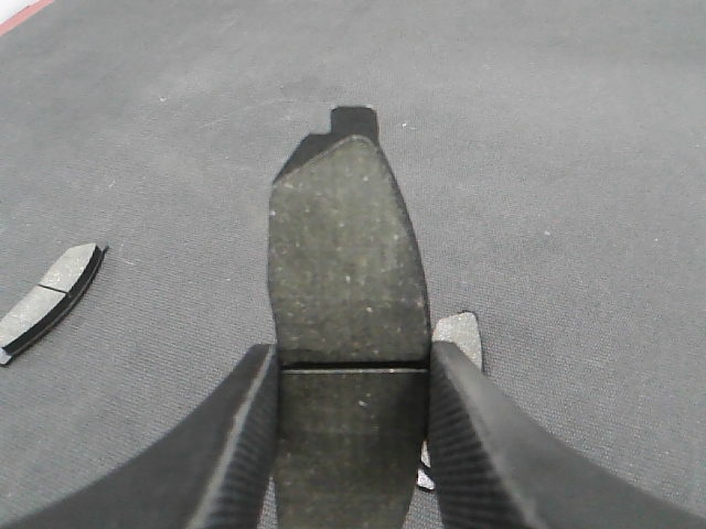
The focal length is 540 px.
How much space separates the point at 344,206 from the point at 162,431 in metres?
0.28

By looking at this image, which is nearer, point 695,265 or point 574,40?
point 695,265

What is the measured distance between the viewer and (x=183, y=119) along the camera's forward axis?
57.4 centimetres

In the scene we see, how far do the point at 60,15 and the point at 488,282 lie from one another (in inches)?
30.37

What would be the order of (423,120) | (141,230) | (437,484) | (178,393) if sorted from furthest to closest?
(423,120) → (141,230) → (178,393) → (437,484)

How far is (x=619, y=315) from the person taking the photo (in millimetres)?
350

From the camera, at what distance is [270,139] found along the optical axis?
0.53 meters

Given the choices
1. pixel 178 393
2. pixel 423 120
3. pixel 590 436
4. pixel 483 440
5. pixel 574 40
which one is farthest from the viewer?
pixel 574 40

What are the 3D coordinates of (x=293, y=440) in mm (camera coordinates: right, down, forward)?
(-13, 43, 121)

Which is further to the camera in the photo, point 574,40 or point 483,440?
point 574,40

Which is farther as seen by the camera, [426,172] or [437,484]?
[426,172]

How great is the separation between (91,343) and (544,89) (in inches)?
17.76

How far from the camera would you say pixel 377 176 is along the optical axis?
11.6cm

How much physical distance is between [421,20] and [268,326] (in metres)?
0.45

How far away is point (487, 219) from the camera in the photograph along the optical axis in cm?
42.1

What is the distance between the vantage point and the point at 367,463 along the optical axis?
124 mm

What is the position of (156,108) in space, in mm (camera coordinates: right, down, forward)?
(-211, -150, 596)

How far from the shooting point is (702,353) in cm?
32.6

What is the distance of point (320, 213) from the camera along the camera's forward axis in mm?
117

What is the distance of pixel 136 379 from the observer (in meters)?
0.37

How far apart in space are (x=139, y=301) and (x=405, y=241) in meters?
0.34

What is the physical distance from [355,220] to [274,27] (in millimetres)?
647

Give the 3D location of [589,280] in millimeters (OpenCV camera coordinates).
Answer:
(161, 23, 371)
